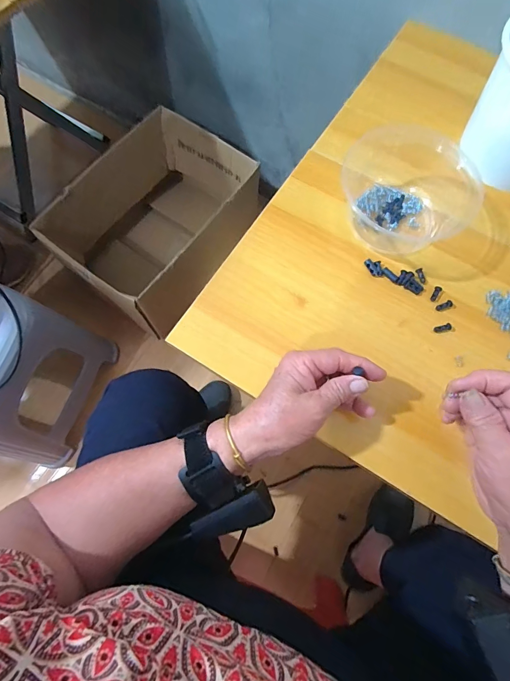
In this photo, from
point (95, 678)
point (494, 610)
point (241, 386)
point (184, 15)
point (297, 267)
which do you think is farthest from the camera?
point (184, 15)

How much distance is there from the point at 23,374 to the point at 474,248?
63.6cm

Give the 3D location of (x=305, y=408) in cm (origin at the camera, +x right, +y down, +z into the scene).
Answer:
(3.8, 5.1, 25.7)

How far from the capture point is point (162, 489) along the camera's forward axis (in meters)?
0.265

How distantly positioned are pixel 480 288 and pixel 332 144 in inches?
9.45

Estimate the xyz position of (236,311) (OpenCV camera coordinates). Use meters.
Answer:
(-0.019, -0.029, 0.348)

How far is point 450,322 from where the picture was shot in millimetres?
349

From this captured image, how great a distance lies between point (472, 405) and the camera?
24.9 cm

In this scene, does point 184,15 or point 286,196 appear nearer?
point 286,196

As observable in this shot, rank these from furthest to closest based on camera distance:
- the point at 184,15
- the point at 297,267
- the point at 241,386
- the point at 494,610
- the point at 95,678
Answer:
the point at 184,15
the point at 297,267
the point at 241,386
the point at 494,610
the point at 95,678

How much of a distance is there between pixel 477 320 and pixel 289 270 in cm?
19.6

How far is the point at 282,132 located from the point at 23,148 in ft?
1.910

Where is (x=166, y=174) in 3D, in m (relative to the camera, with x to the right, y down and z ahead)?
(-0.228, -0.430, 0.896)

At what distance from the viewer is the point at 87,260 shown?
2.766 feet

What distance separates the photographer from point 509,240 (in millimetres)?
380

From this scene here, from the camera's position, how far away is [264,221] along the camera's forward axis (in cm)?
38.3

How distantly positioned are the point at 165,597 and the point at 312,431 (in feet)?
0.474

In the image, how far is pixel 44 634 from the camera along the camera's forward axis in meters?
0.166

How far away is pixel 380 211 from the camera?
0.386 meters

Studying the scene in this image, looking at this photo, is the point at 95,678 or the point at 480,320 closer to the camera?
the point at 95,678

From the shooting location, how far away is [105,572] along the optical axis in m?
0.276

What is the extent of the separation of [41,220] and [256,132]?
0.505 metres

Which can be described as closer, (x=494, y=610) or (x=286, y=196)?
(x=494, y=610)
